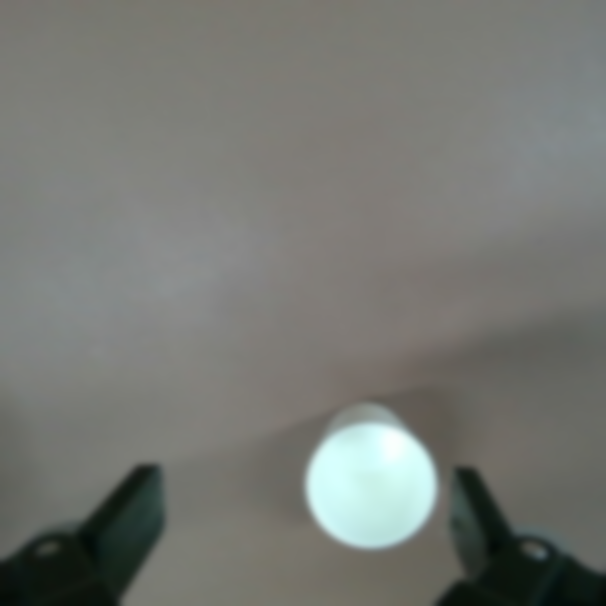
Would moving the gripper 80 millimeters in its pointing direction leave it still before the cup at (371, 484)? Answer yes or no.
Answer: yes
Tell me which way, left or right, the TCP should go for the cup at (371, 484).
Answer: right
